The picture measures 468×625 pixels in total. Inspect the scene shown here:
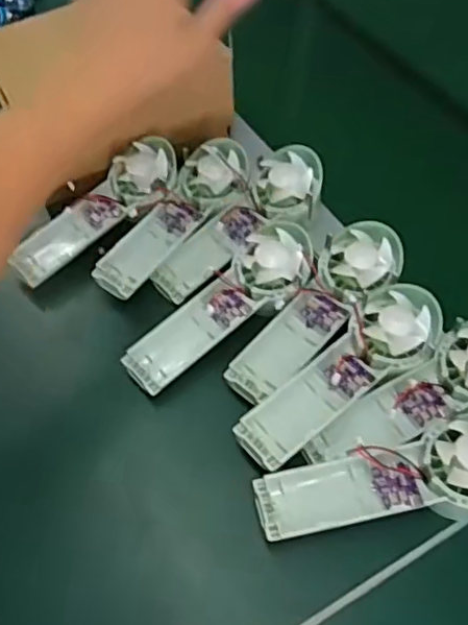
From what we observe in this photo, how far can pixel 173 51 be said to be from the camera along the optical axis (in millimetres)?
419

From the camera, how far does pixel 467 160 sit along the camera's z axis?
68.9 cm

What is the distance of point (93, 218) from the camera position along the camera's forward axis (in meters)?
0.548

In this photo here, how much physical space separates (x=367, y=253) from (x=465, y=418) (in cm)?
14.6

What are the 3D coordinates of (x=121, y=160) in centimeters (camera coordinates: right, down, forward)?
(-10.4, -13.9, 56.3)

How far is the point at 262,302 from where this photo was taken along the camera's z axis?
1.620ft

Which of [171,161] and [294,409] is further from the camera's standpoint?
[171,161]

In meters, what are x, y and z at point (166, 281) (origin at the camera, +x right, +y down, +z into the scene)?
(-0.059, -0.027, 0.527)

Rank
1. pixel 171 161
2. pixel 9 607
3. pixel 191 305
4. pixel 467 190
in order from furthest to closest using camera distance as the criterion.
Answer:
pixel 467 190, pixel 171 161, pixel 191 305, pixel 9 607

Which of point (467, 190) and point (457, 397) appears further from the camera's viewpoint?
point (467, 190)

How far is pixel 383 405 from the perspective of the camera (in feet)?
1.490

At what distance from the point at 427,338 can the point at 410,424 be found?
65mm

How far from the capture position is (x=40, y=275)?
1.710ft

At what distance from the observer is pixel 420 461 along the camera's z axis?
42.8 cm

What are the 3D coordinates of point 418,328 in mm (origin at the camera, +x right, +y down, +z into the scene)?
(135, 12, 463)

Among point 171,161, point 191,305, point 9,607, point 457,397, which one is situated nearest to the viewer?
point 9,607

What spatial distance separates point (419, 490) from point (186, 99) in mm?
399

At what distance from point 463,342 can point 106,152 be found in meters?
0.355

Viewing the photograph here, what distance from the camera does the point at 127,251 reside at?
1.735 feet

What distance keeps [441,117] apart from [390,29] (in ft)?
1.524

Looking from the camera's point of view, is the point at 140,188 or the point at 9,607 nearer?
the point at 9,607

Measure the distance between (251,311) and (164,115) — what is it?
0.224 m

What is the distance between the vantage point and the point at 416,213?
0.729 m
